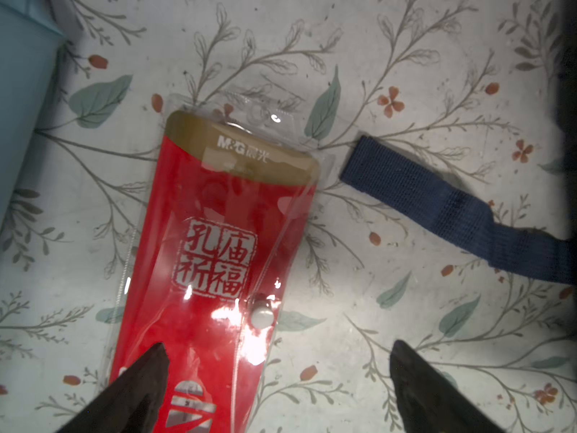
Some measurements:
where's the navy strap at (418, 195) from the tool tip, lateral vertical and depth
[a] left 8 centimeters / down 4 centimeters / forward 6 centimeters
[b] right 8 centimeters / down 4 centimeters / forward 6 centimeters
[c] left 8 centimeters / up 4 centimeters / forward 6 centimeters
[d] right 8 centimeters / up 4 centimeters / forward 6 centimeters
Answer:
d
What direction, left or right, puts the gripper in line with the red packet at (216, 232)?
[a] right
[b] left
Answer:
b
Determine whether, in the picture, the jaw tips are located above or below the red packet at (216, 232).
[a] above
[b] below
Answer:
b
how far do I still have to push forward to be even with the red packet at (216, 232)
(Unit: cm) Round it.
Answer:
5 centimeters
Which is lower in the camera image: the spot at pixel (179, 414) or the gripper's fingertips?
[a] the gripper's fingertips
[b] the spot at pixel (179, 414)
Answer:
b
